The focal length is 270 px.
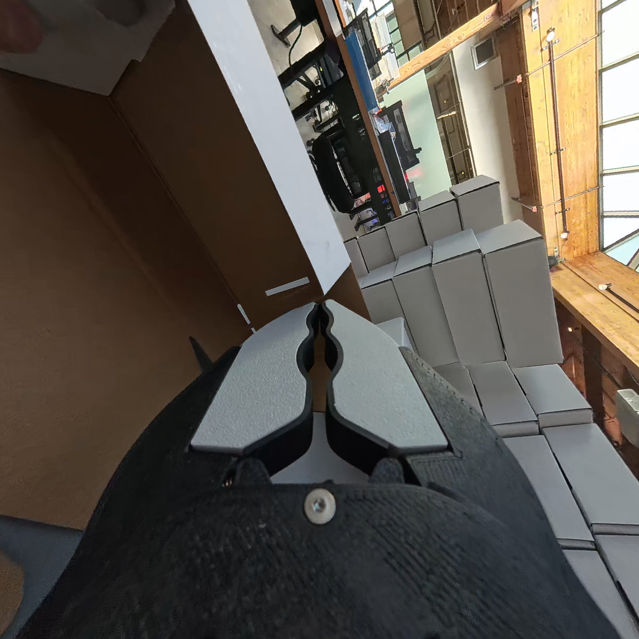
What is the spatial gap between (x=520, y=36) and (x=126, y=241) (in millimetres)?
7271

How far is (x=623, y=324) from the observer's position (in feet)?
13.54

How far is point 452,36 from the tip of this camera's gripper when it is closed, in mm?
6610

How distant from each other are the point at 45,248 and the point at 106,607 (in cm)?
14.5

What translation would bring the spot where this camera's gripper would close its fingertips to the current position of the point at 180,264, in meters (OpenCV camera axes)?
(-0.091, -0.028, 0.030)

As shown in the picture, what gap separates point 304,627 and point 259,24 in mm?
4128

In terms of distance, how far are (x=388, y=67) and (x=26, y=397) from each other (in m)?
5.95

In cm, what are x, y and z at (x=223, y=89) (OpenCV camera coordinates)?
(-4.3, -10.4, 12.1)

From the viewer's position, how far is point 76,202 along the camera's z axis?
0.439 ft

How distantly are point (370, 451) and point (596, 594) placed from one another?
1.077ft

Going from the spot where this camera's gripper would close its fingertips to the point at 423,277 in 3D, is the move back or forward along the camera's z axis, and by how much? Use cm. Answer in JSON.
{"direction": "forward", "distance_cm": 20.5}

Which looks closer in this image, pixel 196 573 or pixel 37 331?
pixel 196 573

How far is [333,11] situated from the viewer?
5.013 ft

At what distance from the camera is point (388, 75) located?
434.5cm

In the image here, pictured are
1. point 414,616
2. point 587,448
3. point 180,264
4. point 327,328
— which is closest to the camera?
point 414,616

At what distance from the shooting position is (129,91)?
14.8cm

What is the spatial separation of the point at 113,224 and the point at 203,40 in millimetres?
97

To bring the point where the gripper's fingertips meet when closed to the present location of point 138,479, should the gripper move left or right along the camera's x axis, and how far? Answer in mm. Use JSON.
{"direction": "left", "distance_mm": 39}

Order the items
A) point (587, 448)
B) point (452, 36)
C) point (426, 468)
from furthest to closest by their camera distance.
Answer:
point (452, 36) > point (587, 448) > point (426, 468)

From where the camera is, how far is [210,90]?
4.91 inches

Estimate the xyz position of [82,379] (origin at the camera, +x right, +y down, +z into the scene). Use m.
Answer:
(-0.111, 0.028, 0.126)

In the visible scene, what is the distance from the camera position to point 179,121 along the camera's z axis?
0.469 feet

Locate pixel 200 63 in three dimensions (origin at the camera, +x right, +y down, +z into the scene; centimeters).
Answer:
(-5.4, -11.6, 12.1)

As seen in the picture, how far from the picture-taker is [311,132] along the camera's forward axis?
3.38 m

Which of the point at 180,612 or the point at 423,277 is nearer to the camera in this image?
the point at 180,612

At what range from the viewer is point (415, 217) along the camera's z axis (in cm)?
43.7

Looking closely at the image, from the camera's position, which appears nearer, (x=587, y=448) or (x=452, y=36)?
(x=587, y=448)
